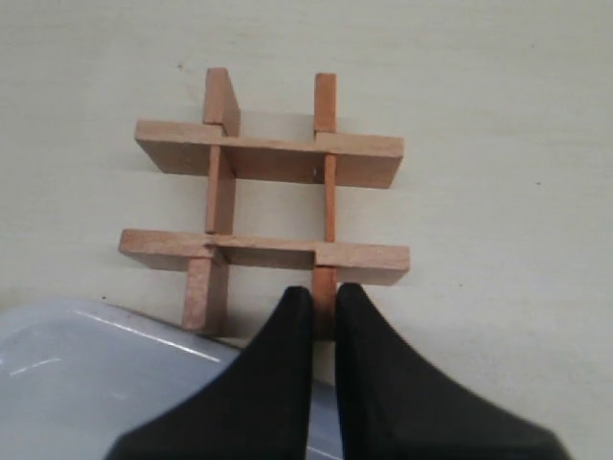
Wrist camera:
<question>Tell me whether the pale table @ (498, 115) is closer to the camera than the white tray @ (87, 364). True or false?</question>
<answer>false</answer>
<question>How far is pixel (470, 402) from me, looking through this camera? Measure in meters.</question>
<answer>0.066 m</answer>
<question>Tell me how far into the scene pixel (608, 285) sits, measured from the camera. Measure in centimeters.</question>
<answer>14.8 cm</answer>
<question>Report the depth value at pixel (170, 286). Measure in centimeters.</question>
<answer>14.7 cm</answer>
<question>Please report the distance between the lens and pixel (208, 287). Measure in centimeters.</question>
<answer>11.6 cm</answer>
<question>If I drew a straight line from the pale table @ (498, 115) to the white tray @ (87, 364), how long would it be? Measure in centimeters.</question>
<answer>15.4 cm</answer>
